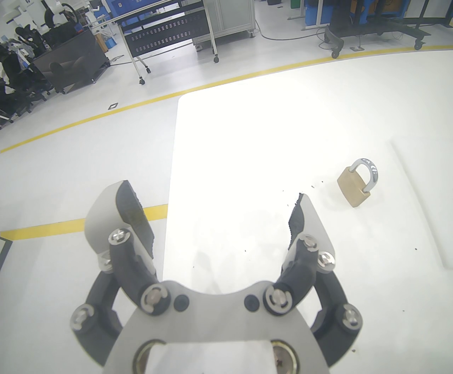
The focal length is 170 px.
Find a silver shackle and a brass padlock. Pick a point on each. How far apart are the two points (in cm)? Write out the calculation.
Silver shackle: pixel (367, 188), depth ≈ 20.5 cm
Brass padlock: pixel (353, 187), depth ≈ 21.8 cm
Gap in the image plane ≈ 0.9 cm
Depth gap = 21.8 - 20.5 = 1.3 cm
Straight-line distance = √(gap in the image plane² + depth gap²) = √(0.9² + 1.3²) = 1.6 cm
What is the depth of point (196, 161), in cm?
30.7
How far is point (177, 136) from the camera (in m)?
0.35
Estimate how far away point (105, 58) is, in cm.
333.1
